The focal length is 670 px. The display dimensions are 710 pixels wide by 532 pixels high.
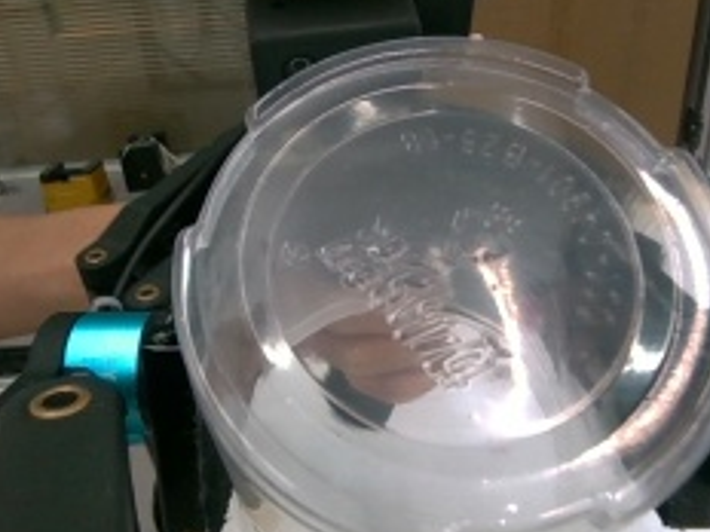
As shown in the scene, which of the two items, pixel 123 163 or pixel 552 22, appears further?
pixel 123 163

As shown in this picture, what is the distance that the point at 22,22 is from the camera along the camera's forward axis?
97.48 inches

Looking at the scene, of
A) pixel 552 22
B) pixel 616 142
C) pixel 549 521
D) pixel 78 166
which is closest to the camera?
pixel 549 521

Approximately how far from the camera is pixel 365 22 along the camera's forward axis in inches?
6.68

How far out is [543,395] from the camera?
0.081m

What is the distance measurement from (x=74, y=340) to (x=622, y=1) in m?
1.889

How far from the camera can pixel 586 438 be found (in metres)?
0.079

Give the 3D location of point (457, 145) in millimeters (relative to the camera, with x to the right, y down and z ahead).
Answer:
(15, -17, 94)

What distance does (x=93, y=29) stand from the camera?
2.505 m

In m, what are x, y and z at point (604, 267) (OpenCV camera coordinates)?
(0.033, 0.000, 0.088)

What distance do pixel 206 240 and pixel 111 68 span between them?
109.45 inches

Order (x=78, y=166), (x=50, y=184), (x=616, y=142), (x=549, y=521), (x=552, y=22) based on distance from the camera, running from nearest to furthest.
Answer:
(x=549, y=521) < (x=616, y=142) < (x=552, y=22) < (x=50, y=184) < (x=78, y=166)

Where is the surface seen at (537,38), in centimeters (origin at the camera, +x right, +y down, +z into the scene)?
(47.5, -59.6, 172.3)

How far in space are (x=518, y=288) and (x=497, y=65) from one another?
0.122 ft

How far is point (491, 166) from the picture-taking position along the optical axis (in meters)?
0.093

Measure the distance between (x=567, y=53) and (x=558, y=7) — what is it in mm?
124

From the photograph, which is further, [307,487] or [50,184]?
[50,184]

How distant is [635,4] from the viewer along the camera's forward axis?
1.698m

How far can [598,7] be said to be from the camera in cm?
169.4

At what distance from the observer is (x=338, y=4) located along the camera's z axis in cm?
17.3

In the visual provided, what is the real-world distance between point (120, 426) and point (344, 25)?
4.97 inches

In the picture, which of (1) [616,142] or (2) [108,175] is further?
(2) [108,175]

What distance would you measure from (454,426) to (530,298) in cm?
1.9
